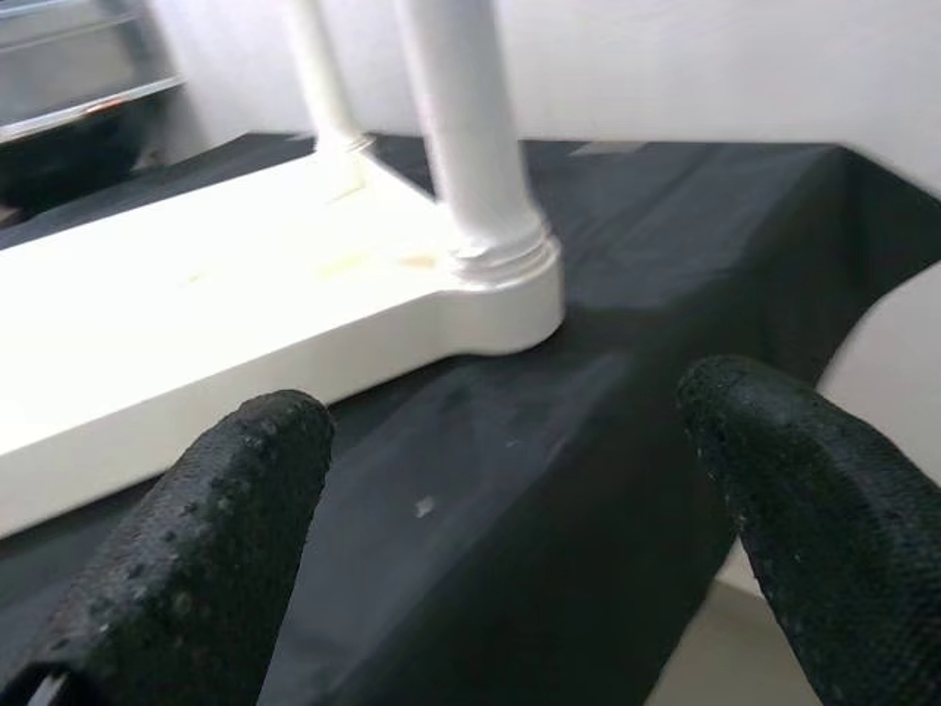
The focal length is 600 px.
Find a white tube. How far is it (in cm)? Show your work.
Pixel: (449, 36)
Edge pixels: (427, 139), (512, 118)
Apparent size = sqrt((512 - 427)^2 + (139 - 118)^2) = 88 px
Physical size ≈ 3.5 cm
Distance from the camera = focal length * physical size / apparent size = 600 * 3.5 / 88 = 23.9 cm
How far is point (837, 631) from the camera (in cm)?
6.7
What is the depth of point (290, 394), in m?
0.09
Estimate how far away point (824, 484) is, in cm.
6.7
